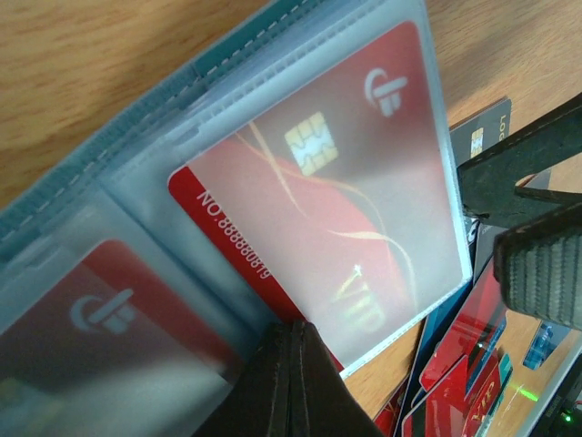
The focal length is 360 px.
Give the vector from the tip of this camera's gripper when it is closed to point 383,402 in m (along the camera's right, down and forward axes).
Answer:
(0.041, 0.047, 0.058)

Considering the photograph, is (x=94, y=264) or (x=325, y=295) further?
(x=325, y=295)

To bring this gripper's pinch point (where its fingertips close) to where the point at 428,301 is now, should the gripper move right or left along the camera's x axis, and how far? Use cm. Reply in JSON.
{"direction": "right", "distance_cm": 4.4}

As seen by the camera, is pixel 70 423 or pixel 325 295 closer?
pixel 70 423

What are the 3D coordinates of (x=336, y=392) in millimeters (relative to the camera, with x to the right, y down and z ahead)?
(8, 30, 61)

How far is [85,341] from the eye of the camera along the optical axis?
61 millimetres

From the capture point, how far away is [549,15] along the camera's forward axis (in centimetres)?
14.8

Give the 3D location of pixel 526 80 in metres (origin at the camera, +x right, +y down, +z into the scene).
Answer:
(0.104, -0.059, 0.153)

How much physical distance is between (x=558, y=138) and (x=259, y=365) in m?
0.088

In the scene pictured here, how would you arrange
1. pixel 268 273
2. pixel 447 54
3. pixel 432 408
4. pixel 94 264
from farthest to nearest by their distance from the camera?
pixel 432 408 → pixel 447 54 → pixel 268 273 → pixel 94 264

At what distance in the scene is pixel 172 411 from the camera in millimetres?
75

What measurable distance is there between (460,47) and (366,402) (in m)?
0.137

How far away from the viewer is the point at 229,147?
63mm

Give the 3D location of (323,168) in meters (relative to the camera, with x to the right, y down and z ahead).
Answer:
(0.007, -0.010, 0.073)

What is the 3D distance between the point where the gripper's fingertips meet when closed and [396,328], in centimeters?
3.8

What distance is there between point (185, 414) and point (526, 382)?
1.166ft

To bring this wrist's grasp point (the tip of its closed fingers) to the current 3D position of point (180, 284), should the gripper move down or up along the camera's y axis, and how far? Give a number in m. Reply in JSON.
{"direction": "up", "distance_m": 0.021}

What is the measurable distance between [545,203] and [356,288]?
55 millimetres

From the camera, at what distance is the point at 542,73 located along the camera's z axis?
0.524 feet

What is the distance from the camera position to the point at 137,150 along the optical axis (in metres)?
0.059

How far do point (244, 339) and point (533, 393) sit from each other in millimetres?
396

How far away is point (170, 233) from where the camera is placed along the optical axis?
6.5 cm

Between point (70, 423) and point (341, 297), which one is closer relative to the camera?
point (70, 423)

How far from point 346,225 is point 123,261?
0.157 ft

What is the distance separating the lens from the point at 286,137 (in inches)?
2.61

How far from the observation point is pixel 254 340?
0.086 m

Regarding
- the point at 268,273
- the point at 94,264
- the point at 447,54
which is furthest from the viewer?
the point at 447,54
